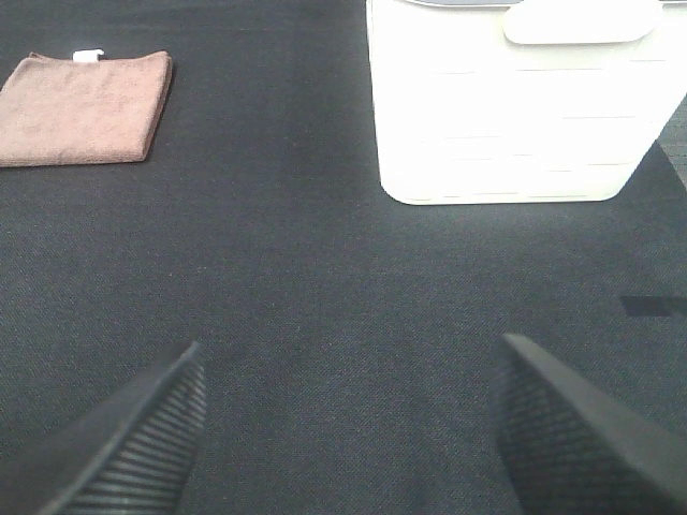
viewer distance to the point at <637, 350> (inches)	16
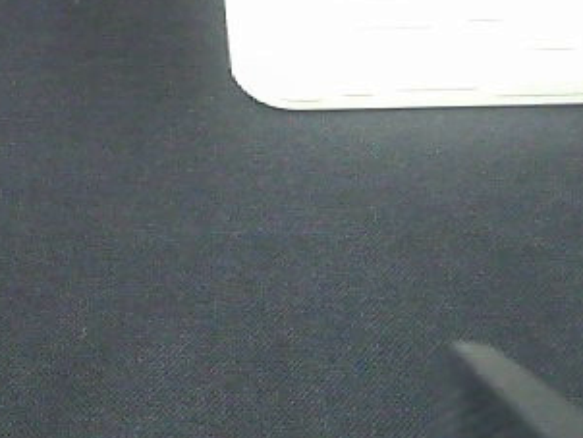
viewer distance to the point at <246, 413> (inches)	15
